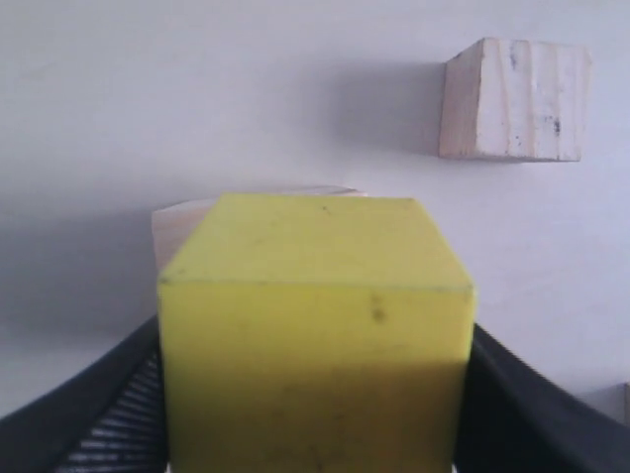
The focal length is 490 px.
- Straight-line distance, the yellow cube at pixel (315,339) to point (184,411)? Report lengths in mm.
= 27
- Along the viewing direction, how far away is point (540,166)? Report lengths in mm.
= 269
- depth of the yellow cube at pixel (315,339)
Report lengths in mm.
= 81
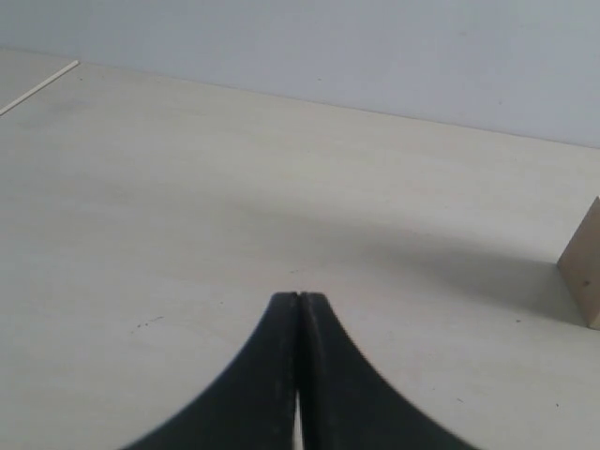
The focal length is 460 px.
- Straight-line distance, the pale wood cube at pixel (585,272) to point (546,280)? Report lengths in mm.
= 32
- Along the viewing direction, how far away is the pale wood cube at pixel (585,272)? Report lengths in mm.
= 387
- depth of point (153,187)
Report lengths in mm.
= 449
